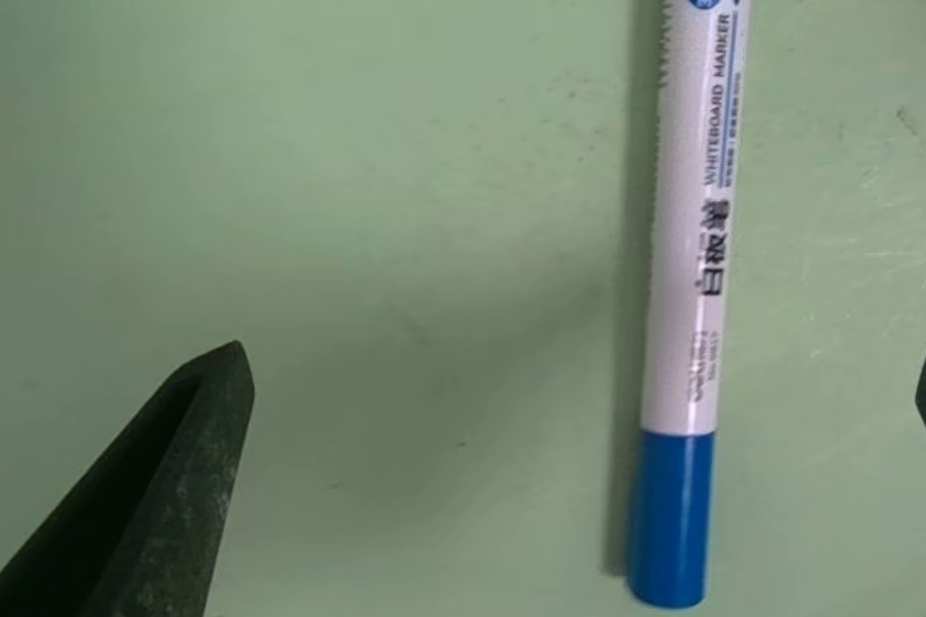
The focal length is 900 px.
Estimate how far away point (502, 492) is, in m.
0.198
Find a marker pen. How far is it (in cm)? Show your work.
Position in the image: (700, 245)
Edges: (653, 249), (728, 254)
Size in pixels = √((728 − 653)² + (254 − 249)²) = 75 px
Physical size ≈ 1.5 cm
Depth = focal length × physical size ÷ size in pixels = 900 × 1.5 ÷ 75 = 18.0 cm
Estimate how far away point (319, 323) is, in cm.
18.9
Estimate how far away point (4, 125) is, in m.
0.179
